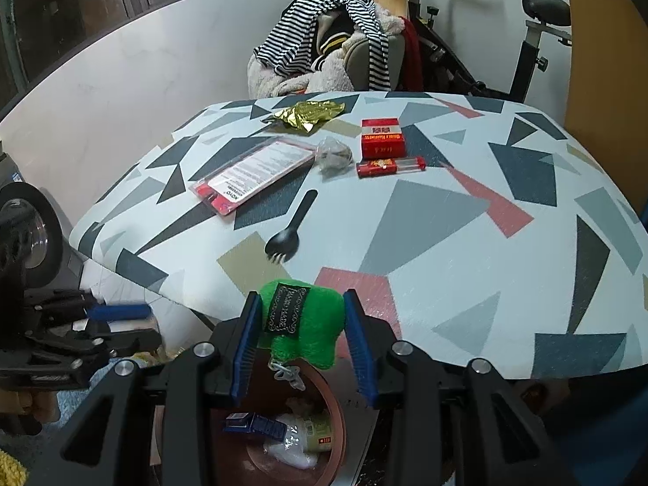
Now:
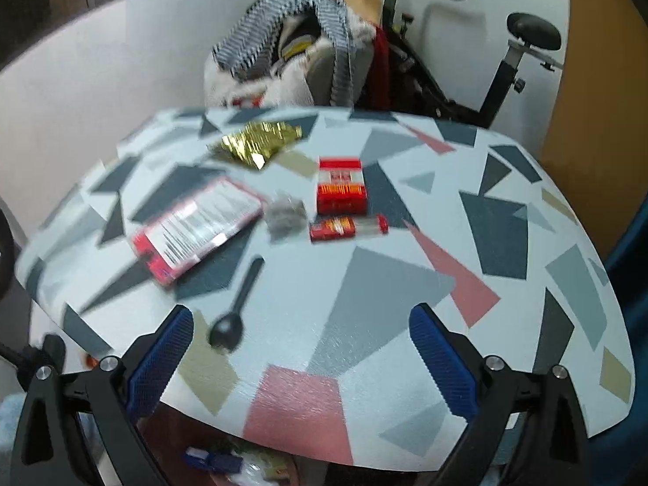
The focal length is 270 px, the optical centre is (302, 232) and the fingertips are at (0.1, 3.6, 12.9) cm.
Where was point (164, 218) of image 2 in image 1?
[224, 171]
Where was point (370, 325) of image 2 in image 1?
[415, 235]
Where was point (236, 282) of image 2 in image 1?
[291, 209]
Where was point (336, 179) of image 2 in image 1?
[377, 131]
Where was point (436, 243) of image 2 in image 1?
[470, 177]
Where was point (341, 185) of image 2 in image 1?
[381, 134]
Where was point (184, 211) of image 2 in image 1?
[243, 164]
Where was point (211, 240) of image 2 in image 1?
[269, 180]
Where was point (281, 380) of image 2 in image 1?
[334, 279]
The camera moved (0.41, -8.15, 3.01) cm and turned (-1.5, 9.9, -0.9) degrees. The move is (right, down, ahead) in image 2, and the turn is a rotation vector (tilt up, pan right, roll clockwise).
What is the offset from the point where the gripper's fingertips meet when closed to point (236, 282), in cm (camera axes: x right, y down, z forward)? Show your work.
In image 1: (291, 209)
Lens distortion: small
Without the rotation = (291, 209) rotated by (1.5, -9.9, 0.9) degrees = (244, 201)
Shift in y = 201 - 282 = -81 px
Pixels from centre = 201 - 232 = -31 px
Depth = (focal length · move down - pixels from centre · move ahead) / shift = (270 · (-8.15) - (-31) · 3.01) / (-81) = (-2200.5 - (-93.31)) / (-81) = -2107.19 / (-81) = 26.0 cm
Right of the camera ≈ -6.5 cm
Down from the camera ≈ 4.9 cm
Offset = (right, down, depth) - fingertips = (-6.5, 4.9, 26.0) - (0.1, 3.6, 12.9) = (-6.6, 1.3, 13.1) cm
Between the fingers? no
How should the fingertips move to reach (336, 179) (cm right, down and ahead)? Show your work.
In image 1: (377, 131)
Lens distortion: too large to triangulate
Estimated depth ≈ 31.8 cm
Right of the camera ≈ 4.1 cm
Down from the camera ≈ -6.4 cm
Offset = (right, down, depth) - fingertips = (4.1, -6.4, 31.8) - (0.1, 3.6, 12.9) = (4.0, -10.0, 18.9) cm
Between the fingers? no
